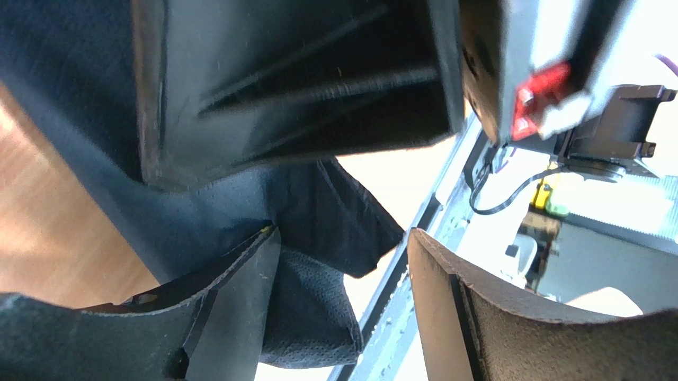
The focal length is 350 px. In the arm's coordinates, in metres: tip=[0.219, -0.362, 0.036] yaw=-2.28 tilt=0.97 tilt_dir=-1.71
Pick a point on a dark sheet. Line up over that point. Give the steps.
Dark sheet: at (67, 56)
Spot straight below the gripper: (342, 237)
Gap right in the image ≈ -0.074 m
Gap up in the image ≈ 0.074 m
Image right, in the arm's axes = (cos(yaw), sin(yaw)) = (cos(-2.28), sin(-2.28)) = (-0.651, -0.759)
Image up, in the arm's axes = (-sin(yaw), cos(yaw)) = (0.759, -0.651)
Move = gap right × image right + gap up × image up = -0.074 × (-0.651, -0.759) + 0.074 × (0.759, -0.651) = (0.104, 0.008) m
New position = tip + move = (0.219, -0.362) + (0.104, 0.008) = (0.323, -0.354) m
Length of the move = √(0.104² + 0.008²) = 0.104 m
Already lined up (within 0.02 m)? 0.104 ≥ 0.02, so no
